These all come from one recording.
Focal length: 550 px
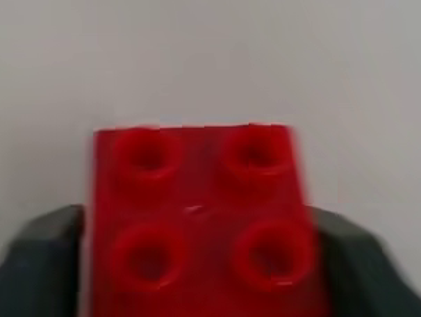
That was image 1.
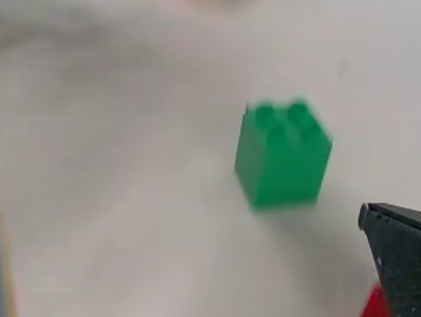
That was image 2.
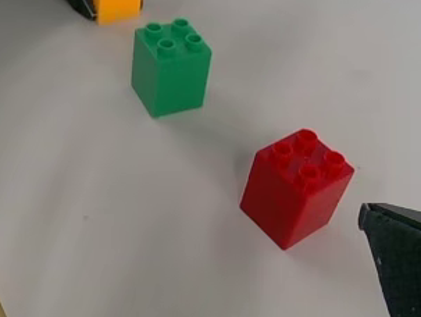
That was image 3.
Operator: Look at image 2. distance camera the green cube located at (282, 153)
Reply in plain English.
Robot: Around 239 mm.
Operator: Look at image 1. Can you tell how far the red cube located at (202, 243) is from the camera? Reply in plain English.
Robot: 78 mm or so.
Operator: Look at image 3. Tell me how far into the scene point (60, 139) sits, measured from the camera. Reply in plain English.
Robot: It's about 277 mm away.
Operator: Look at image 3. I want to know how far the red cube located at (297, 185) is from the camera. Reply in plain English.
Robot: Around 228 mm.
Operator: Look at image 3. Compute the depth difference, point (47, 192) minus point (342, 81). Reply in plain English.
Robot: Depth difference is -91 mm.
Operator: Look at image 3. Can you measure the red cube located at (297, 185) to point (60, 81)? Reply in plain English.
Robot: roughly 155 mm
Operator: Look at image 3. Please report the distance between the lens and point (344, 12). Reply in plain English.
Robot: 402 mm.
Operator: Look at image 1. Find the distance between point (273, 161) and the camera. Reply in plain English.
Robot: Looks like 86 mm.
